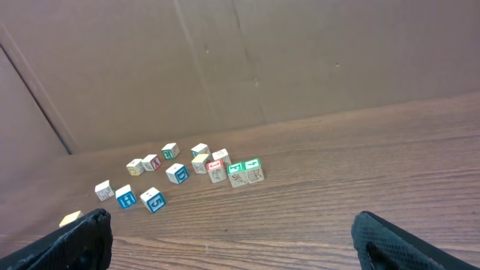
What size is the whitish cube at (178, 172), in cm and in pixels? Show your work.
True size ≈ 4.0 cm
Edge pixels: (169, 178), (186, 169)
Apparent size = √((186 − 169)² + (178 − 169)²) = 19 px
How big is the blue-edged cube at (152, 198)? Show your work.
True size ≈ 4.2 cm
Edge pixels: (147, 190), (159, 209)
Apparent size = √((159 − 147)² + (209 − 190)²) = 22 px
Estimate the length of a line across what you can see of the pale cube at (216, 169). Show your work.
True size ≈ 3.7 cm
Edge pixels: (213, 161), (220, 180)
Apparent size = √((220 − 213)² + (180 − 161)²) = 20 px
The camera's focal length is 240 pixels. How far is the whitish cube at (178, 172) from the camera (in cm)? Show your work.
Depth = focal length × true size / apparent size = 240 × 4.0 / 19 = 50.5 cm
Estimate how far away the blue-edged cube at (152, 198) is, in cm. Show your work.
Depth = focal length × true size / apparent size = 240 × 4.2 / 22 = 45.8 cm
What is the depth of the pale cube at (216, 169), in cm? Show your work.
Depth = focal length × true size / apparent size = 240 × 3.7 / 20 = 44.4 cm
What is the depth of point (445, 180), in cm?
31.4
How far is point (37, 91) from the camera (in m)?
0.890
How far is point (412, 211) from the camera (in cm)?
28.8
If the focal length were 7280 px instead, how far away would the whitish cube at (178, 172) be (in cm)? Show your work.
Depth = focal length × true size / apparent size = 7280 × 4.0 / 19 = 1532.6 cm
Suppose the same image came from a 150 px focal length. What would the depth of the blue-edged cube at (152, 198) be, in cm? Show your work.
Depth = focal length × true size / apparent size = 150 × 4.2 / 22 = 28.6 cm
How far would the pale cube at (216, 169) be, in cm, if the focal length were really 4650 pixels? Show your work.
Depth = focal length × true size / apparent size = 4650 × 3.7 / 20 = 860.2 cm
